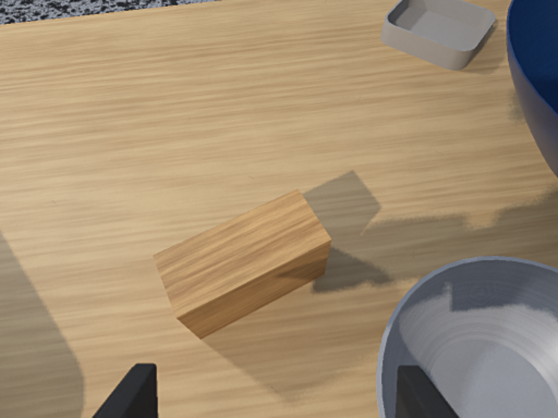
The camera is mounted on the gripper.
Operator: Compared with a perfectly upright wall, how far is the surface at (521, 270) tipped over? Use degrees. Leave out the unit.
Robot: 15
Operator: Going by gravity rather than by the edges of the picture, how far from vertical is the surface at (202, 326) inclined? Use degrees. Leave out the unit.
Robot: 0
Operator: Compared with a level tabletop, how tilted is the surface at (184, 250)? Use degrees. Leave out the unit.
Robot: 0
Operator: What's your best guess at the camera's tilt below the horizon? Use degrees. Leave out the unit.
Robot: 60
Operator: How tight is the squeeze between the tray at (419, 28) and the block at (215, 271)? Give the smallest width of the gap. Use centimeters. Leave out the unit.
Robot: 21.7
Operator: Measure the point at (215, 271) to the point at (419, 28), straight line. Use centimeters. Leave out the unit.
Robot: 32.7
